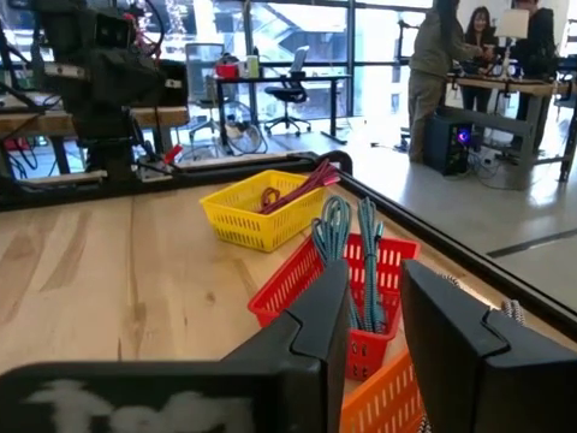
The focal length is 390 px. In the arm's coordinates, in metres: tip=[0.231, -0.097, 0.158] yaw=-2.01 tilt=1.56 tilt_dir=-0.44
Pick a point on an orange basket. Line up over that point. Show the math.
Orange basket: pixel (384, 408)
Spot straight below the gripper: below the picture
Gap right in the picture ≈ 0.010 m
Gap up in the picture ≈ 0.075 m
Picture right, in the arm's axes = (cos(yaw), sin(yaw)) = (cos(-2.01), sin(-2.01)) = (-0.425, -0.905)
Picture up, in the arm's axes = (-sin(yaw), cos(yaw)) = (0.905, -0.425)
Move = gap right × picture right + gap up × picture up = 0.010 × (-0.425, -0.905) + 0.075 × (0.905, -0.425) = (0.064, -0.041) m
Goal = tip + move = (0.231, -0.097) + (0.064, -0.041) = (0.295, -0.138) m
Length of the move = √(0.064² + (-0.041)²) = 0.076 m
Already lined up (within 0.02 m)? 0.076 ≥ 0.02, so no
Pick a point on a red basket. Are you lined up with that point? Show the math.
Red basket: pixel (301, 270)
Spot straight below the gripper: below the picture
Gap right in the picture ≈ -0.054 m
Gap up in the picture ≈ 0.221 m
Picture right, in the arm's axes = (cos(yaw), sin(yaw)) = (cos(-2.01), sin(-2.01)) = (-0.425, -0.905)
Picture up, in the arm's axes = (-sin(yaw), cos(yaw)) = (0.905, -0.425)
Move = gap right × picture right + gap up × picture up = -0.054 × (-0.425, -0.905) + 0.221 × (0.905, -0.425) = (0.223, -0.045) m
Goal = tip + move = (0.231, -0.097) + (0.223, -0.045) = (0.454, -0.142) m
Length of the move = √(0.223² + (-0.045)²) = 0.227 m
Lined up (within 0.02 m)? 0.227 ≥ 0.02, so no
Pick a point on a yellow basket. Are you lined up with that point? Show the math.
Yellow basket: pixel (255, 230)
Spot straight below the gripper: below the picture
Gap right in the picture ≈ -0.122 m
Gap up in the picture ≈ 0.335 m
Picture right, in the arm's axes = (cos(yaw), sin(yaw)) = (cos(-2.01), sin(-2.01)) = (-0.425, -0.905)
Picture up, in the arm's axes = (-sin(yaw), cos(yaw)) = (0.905, -0.425)
Move = gap right × picture right + gap up × picture up = -0.122 × (-0.425, -0.905) + 0.335 × (0.905, -0.425) = (0.355, -0.032) m
Goal = tip + move = (0.231, -0.097) + (0.355, -0.032) = (0.586, -0.129) m
Length of the move = √(0.355² + (-0.032)²) = 0.356 m
Lined up (within 0.02 m)? 0.356 ≥ 0.02, so no
